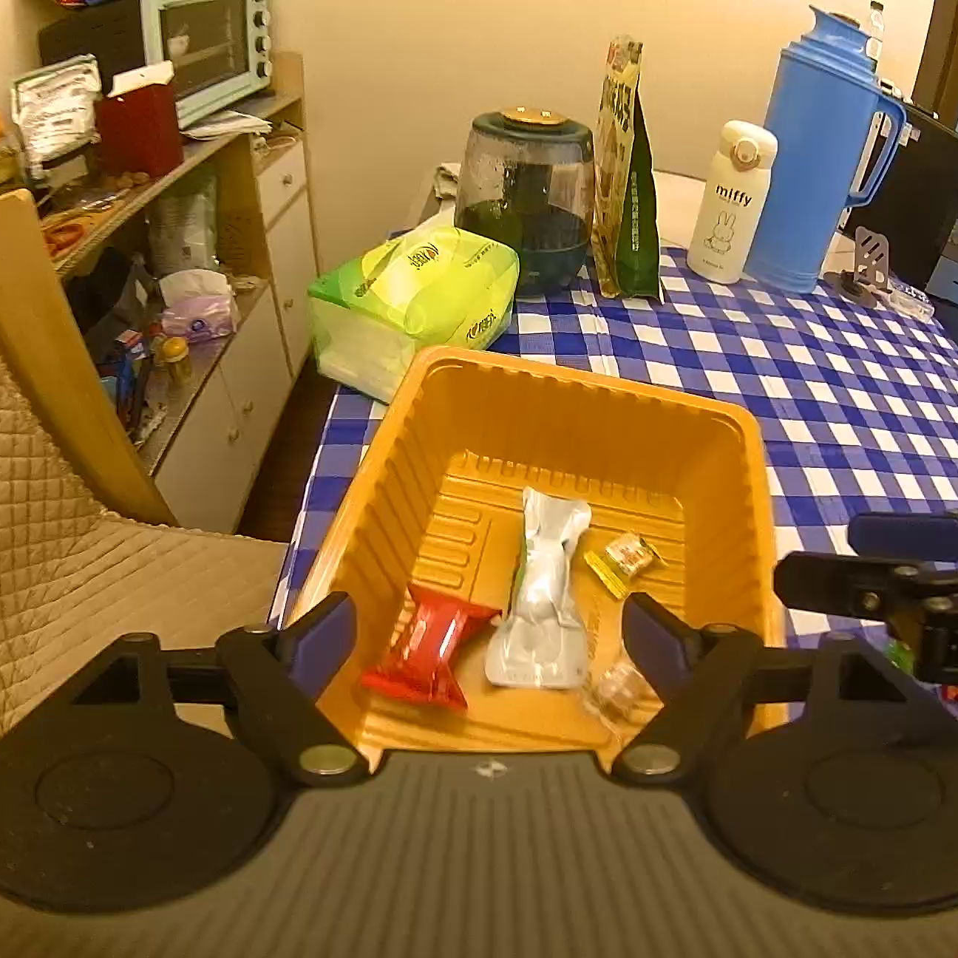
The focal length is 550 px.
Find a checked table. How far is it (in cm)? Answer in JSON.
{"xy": [837, 400], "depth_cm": 44.1}
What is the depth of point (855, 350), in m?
0.509
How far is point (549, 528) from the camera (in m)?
0.299
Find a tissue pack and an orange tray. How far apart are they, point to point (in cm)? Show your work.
Tissue pack: at (416, 296), depth ≈ 34.5 cm
Orange tray: at (564, 392), depth ≈ 32.7 cm
Offset across the image ≈ 11.3 cm
Depth offset = 34.5 - 32.7 = 1.8 cm
Straight-line distance = sqrt(offset across the image^2 + depth offset^2) = sqrt(11.3^2 + 1.8^2) = 11.4 cm
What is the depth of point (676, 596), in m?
0.301
